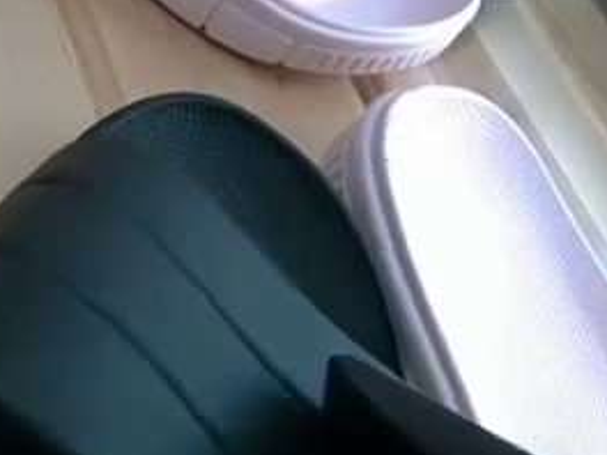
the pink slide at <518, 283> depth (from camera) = 20 cm.
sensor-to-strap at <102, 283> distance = 9 cm.
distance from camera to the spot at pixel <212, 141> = 14 cm.
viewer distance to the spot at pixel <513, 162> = 21 cm.
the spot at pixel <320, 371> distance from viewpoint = 10 cm.
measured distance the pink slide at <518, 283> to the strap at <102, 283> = 13 cm.
